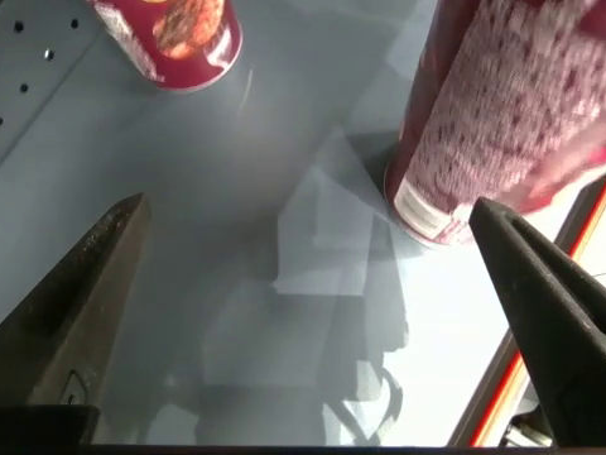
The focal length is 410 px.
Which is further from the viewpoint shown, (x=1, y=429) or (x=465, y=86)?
(x=465, y=86)

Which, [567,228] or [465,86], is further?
[567,228]

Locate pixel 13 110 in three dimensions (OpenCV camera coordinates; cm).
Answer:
(-16.7, -6.7, 22.7)

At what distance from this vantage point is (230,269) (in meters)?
0.208

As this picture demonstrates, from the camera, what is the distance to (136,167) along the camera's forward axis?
0.226 metres

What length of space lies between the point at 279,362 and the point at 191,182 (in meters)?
0.104

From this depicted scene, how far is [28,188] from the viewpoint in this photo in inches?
9.01

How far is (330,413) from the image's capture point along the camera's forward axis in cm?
18.8

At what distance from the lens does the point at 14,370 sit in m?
0.067

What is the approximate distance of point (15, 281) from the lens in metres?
0.216

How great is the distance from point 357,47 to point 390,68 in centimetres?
2.3

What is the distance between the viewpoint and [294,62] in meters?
0.234

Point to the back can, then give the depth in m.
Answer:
(171,37), 0.194 m

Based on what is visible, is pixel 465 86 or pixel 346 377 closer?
pixel 465 86

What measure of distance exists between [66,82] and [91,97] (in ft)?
0.071

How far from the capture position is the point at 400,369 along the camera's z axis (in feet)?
0.626

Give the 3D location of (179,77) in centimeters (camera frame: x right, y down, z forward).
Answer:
(-6.7, -8.2, 22.3)

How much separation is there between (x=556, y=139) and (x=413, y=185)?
6.6 cm
